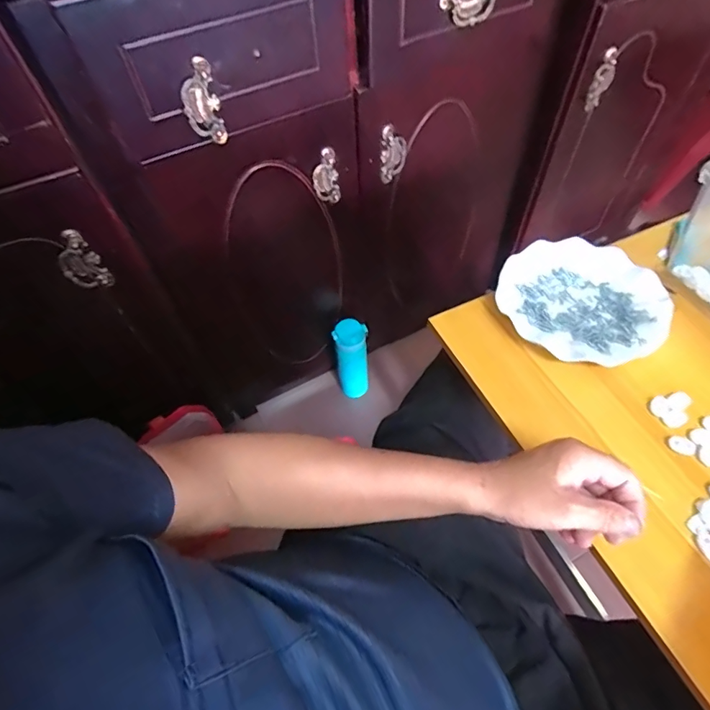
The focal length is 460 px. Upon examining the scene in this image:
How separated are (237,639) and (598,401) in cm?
41.1

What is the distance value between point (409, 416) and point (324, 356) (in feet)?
1.49

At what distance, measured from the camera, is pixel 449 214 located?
2.742ft

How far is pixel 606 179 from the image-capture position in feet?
3.30

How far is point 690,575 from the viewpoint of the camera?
15.19 inches

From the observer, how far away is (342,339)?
894 mm

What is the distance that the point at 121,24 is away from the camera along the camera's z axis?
0.42 m

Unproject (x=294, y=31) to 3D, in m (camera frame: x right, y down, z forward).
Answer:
(-0.066, -0.353, 0.499)

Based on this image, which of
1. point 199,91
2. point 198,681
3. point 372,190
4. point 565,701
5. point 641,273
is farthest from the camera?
point 372,190

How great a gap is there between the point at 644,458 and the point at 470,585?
0.21 metres

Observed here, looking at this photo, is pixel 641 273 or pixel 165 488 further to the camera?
pixel 641 273

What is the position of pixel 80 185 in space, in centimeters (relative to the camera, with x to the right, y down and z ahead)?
(-29.0, -17.8, 47.9)

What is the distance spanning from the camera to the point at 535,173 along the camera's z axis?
85.1cm

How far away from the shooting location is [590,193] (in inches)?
40.69

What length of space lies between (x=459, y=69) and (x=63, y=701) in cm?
74.2

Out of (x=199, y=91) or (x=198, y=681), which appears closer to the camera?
(x=198, y=681)

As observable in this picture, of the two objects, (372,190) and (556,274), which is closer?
(556,274)

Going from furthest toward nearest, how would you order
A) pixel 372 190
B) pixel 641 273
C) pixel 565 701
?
1. pixel 372 190
2. pixel 641 273
3. pixel 565 701

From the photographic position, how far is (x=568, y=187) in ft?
3.40

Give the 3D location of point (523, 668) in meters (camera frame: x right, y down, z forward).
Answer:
(0.144, 0.269, 0.392)

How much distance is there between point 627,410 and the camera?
475mm

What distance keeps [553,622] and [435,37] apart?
669 millimetres

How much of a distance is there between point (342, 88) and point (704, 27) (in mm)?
667
